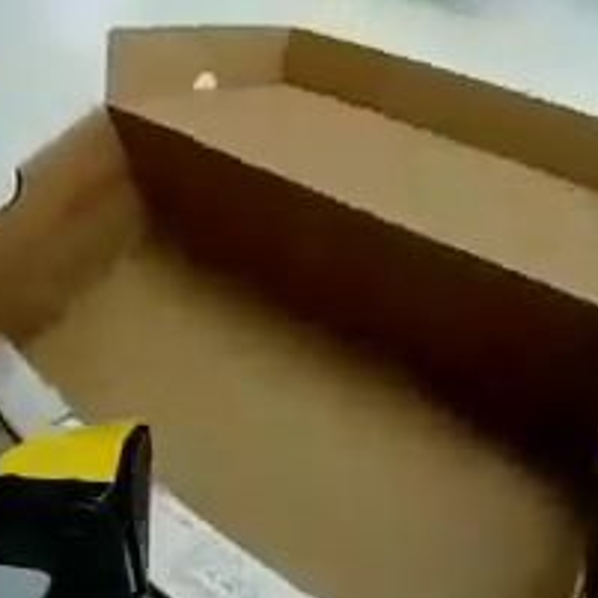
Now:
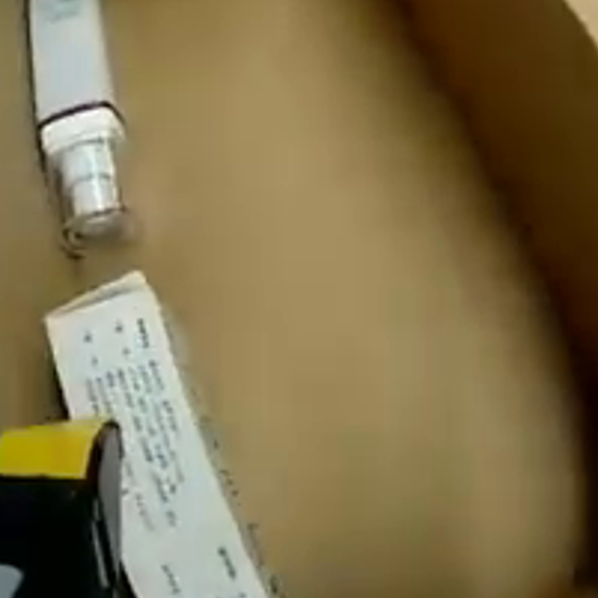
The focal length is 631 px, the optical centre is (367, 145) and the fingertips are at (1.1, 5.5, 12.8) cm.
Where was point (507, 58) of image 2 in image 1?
[311, 250]
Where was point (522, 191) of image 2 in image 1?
[374, 329]
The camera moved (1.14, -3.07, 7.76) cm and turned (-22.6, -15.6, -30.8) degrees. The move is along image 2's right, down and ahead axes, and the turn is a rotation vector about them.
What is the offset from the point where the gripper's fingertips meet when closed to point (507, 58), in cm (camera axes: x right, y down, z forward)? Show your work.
In image 1: (311, 250)
Lens distortion: too large to triangulate
Estimated depth ≈ 18.7 cm
Right of the camera = (x − centre x) × depth / focal length = (507 − 367) × 18.7 / 631 = 4.1 cm
Down from the camera = (y − centre y) × depth / focal length = (58 − 145) × 18.7 / 631 = -2.6 cm
From the fingertips = (right, down, depth) − fingertips = (4.1, -2.6, 18.7) − (1.1, 5.5, 12.8) = (3.0, -8.1, 5.9) cm
Between the fingers? no
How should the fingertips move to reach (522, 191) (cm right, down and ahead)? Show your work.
In image 1: (374, 329)
Lens distortion: small
Without the rotation = (374, 329) rotated by (22.6, 15.6, 30.8) degrees = (511, 110)
Disparity in y = 110 − 191 = -81 px
Pixels from centre = 110 − 145 = -35 px
Depth = (focal length × move down − pixels from centre × move ahead) / disparity = (631 × (-3.07) − (-35) × 7.76) / (-81) = (-1937.17 − (-271.6)) / (-81) = -1665.57 / (-81) = 20.6 cm
Right of the camera ≈ 5.2 cm
Down from the camera ≈ 1.6 cm
From the fingertips = (right, down, depth) − fingertips = (5.2, 1.6, 20.6) − (1.1, 5.5, 12.8) = (4.1, -3.9, 7.8) cm
Between the fingers? no
